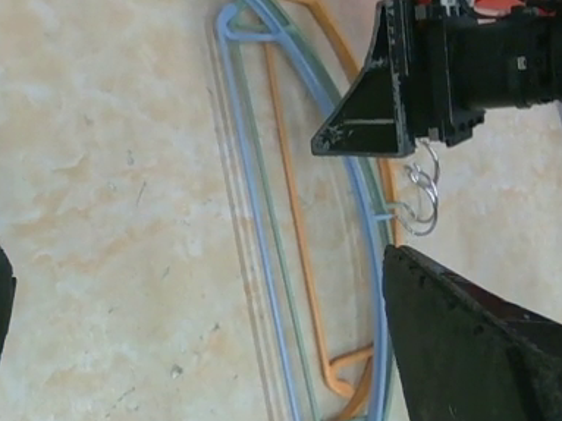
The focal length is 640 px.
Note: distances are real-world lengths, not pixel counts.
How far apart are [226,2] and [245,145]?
12.1cm

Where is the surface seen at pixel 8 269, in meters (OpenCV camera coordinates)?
(-0.067, 0.014, 0.148)

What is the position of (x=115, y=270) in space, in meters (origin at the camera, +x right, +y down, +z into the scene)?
(-0.108, 0.039, 0.402)

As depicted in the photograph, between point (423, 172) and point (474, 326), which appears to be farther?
point (423, 172)

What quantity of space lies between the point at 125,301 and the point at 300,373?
0.502ft

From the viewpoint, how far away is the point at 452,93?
416mm

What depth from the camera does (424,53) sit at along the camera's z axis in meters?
0.414

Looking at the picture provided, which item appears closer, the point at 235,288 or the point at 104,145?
the point at 104,145

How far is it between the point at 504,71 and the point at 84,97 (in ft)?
0.873

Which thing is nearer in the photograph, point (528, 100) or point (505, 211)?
point (528, 100)

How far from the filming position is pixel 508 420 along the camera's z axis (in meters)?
0.096

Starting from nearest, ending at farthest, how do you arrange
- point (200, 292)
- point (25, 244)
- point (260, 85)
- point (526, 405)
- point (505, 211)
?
point (526, 405) → point (25, 244) → point (200, 292) → point (260, 85) → point (505, 211)

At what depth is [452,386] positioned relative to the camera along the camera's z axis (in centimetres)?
11.5

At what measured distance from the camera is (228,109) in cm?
48.5

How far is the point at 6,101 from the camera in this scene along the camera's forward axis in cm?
37.3

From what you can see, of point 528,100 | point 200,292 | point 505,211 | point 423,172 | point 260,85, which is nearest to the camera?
point 528,100

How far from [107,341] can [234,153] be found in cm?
17.1

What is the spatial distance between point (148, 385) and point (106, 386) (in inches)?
1.17

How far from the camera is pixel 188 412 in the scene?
1.377 feet

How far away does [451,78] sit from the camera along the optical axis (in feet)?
1.351

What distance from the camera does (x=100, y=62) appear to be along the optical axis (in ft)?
1.379

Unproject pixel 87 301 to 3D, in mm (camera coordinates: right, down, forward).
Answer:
(-121, 57, 387)

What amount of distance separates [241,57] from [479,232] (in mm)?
313
